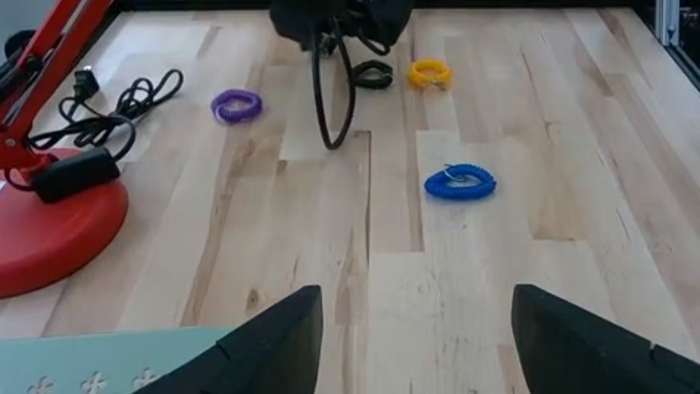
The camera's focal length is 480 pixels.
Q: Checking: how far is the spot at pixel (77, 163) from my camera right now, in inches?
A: About 15.4 inches.
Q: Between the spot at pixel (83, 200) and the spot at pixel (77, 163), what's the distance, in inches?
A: Roughly 1.2 inches.
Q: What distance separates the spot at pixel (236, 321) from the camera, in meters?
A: 0.336 meters or so.
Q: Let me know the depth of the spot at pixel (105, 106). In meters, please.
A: About 0.533 meters.
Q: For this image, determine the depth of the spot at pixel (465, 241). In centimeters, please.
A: The camera is 37.5 centimeters from the spot at pixel (465, 241).
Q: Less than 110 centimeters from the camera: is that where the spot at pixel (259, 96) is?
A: Yep.
